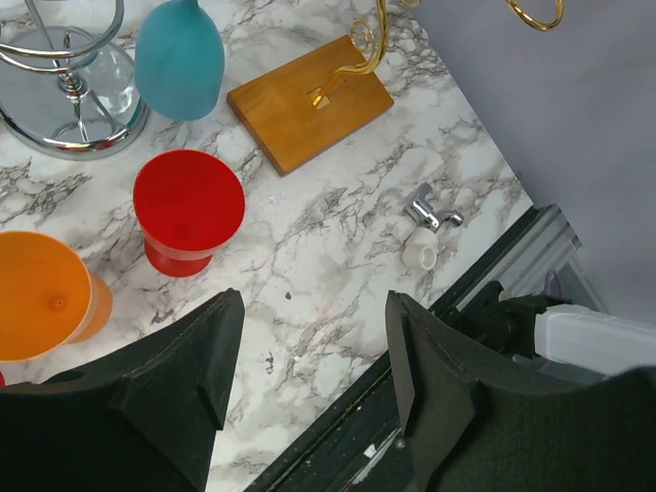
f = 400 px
Can you measure the spot at pixel 73,126 to the spot at pixel 151,292? Measure in centimeters. Leave out the unit.
=> 19.4
Tell me the distance between the camera and the spot at pixel 390,421. Measure in centimeters. Leave out the unit.
=> 52.4
i need the depth for the spot at pixel 267,449
Measure in centimeters. Leave out the unit.
=> 45.9
